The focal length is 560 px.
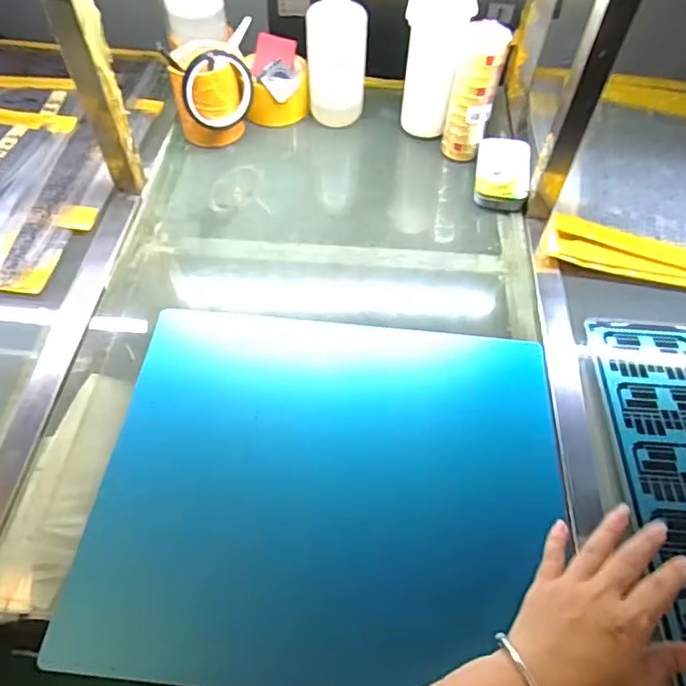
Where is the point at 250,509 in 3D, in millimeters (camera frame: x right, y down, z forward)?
(-87, 157, 527)

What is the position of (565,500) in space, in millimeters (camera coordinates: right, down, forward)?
(192, 136, 482)

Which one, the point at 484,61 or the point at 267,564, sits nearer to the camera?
the point at 267,564

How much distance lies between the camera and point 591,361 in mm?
558

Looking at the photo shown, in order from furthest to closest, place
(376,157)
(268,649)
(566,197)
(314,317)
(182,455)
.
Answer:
(376,157) → (566,197) → (314,317) → (182,455) → (268,649)

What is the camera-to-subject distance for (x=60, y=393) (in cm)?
53.1

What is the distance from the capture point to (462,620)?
1.498 feet

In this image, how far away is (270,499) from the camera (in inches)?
20.98

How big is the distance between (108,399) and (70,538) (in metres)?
0.13

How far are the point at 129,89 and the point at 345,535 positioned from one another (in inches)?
27.81

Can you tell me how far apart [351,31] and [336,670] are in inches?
26.99

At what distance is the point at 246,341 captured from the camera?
0.58 meters

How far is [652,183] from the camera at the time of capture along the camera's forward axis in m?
0.70

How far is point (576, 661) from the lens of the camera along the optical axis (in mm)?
348

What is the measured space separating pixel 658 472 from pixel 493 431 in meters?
0.15

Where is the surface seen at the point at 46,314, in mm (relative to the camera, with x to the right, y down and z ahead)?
(-306, -29, 577)

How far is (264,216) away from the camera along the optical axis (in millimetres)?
673

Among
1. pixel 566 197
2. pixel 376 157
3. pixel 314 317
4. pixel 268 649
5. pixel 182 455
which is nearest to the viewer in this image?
pixel 268 649

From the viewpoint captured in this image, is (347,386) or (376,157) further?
(376,157)

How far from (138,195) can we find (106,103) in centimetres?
12.0

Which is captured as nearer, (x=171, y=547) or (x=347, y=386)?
(x=171, y=547)

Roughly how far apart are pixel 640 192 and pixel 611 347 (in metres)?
0.25

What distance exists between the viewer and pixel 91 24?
20.92 inches
